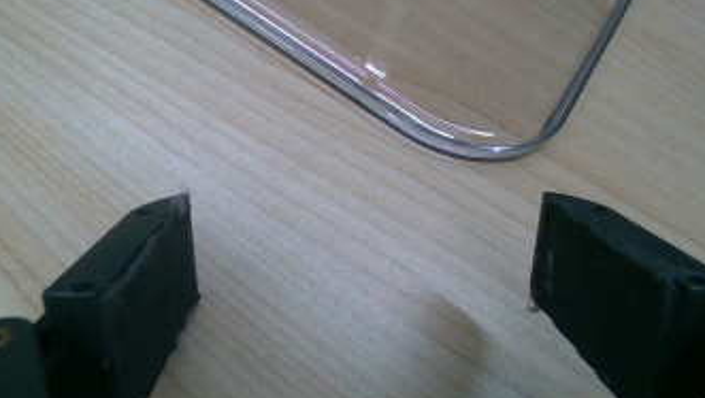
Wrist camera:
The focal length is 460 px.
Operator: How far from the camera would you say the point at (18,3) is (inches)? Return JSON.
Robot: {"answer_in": 5.1}
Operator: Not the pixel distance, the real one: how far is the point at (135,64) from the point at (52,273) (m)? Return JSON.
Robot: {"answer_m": 0.065}
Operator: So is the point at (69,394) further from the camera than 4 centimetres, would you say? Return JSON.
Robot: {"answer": true}
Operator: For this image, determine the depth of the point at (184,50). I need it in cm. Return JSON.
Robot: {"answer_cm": 13.6}
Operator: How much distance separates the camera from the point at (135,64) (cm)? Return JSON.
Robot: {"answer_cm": 12.9}
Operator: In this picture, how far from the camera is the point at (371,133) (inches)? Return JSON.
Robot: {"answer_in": 5.4}
